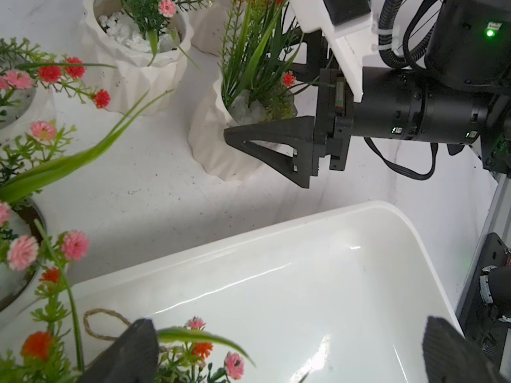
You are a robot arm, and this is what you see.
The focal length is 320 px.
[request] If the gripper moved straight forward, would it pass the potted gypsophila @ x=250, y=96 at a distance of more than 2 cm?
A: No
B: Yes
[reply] B
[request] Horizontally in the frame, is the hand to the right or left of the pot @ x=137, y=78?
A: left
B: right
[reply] B
